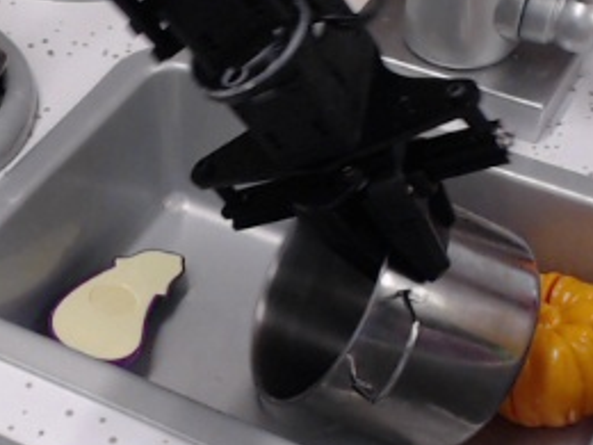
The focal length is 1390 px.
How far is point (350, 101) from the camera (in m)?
0.421
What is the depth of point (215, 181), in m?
0.447
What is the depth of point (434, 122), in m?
0.406
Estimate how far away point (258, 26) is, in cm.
38.6
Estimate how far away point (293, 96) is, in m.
0.401
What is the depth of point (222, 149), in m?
0.450
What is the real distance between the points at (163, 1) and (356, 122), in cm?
8.1
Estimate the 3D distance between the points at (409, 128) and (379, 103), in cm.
1.8
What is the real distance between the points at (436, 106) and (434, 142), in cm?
2.0
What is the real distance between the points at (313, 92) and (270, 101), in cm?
1.3
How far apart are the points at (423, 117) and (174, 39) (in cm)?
7.7
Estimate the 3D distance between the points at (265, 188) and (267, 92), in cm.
6.0
